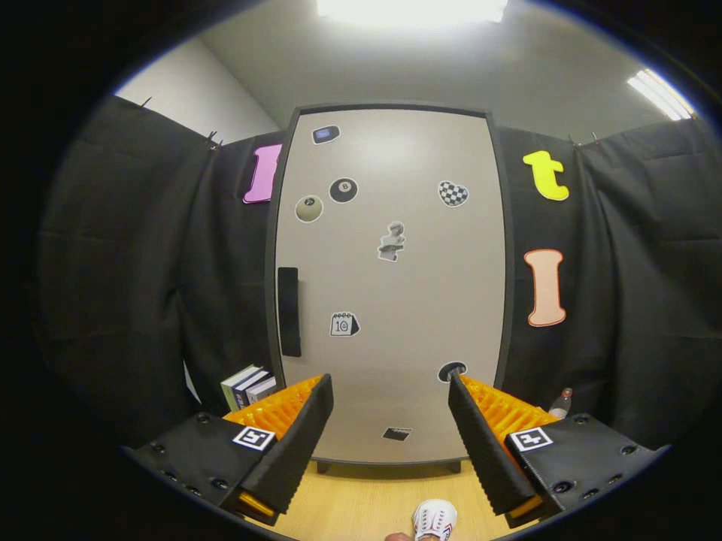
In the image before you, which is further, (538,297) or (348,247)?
(538,297)

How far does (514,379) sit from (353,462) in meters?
0.729

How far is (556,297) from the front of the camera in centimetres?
68.7

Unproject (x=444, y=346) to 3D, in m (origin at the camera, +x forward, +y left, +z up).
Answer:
(0.341, -0.123, -0.133)

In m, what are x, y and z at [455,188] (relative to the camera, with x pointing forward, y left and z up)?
(0.338, -0.139, 0.146)

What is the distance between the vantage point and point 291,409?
3.79 inches

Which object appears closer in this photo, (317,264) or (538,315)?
(317,264)

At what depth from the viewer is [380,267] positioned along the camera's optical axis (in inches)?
13.83

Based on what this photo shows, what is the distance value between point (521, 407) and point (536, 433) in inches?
1.26

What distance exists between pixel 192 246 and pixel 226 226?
22.7 centimetres

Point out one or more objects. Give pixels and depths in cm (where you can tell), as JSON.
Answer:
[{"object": "small bottle", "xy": [562, 403], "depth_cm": 54.9}, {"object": "shoe cabinet door", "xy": [392, 285], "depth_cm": 34.9}, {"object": "pale wooden floor", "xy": [362, 503]}, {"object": "white shoe", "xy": [436, 519]}]

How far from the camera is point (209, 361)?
91.5 centimetres

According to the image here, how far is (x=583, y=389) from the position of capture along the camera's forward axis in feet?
1.809

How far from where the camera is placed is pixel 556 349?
0.671m

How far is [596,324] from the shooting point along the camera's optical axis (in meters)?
0.574

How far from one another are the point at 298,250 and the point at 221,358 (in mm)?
900

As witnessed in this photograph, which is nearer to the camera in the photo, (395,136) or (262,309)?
(395,136)

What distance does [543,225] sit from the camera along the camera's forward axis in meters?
0.734
